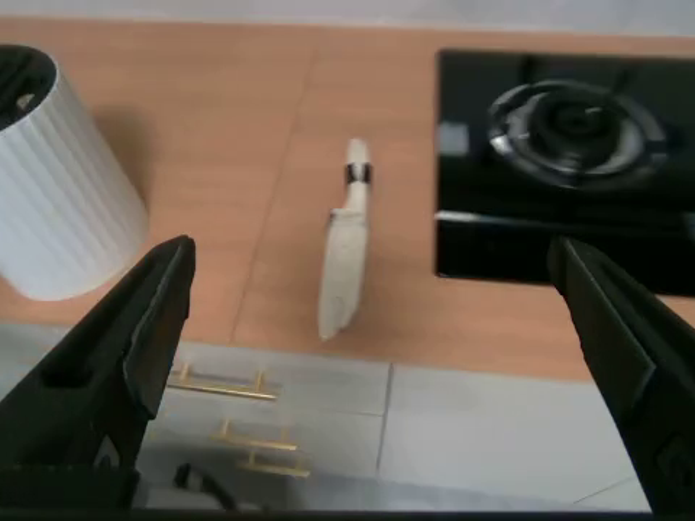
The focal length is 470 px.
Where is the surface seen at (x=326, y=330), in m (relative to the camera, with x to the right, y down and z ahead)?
(-0.020, 0.066, 0.443)

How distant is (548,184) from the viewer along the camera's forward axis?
0.527 m

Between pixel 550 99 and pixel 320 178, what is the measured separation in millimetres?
311

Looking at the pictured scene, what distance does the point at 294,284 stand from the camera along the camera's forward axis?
1.532 feet

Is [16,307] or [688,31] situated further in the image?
[688,31]

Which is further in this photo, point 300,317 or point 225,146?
point 225,146

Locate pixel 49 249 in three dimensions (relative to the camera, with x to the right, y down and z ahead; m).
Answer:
(-0.273, -0.010, 0.425)

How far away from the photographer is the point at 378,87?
0.621 m

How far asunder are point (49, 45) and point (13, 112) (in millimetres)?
442

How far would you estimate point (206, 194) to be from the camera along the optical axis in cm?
53.0

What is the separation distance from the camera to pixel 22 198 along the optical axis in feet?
1.237

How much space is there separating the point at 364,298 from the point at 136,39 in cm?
54.7

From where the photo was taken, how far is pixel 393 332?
17.44 inches

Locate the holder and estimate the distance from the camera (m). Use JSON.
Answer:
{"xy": [16, 174], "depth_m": 0.361}

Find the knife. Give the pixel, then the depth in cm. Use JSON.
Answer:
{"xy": [345, 239], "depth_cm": 47.9}

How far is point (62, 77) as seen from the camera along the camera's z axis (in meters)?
0.379

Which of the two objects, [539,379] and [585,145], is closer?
[539,379]

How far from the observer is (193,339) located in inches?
17.38

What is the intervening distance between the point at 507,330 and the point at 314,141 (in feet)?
1.019
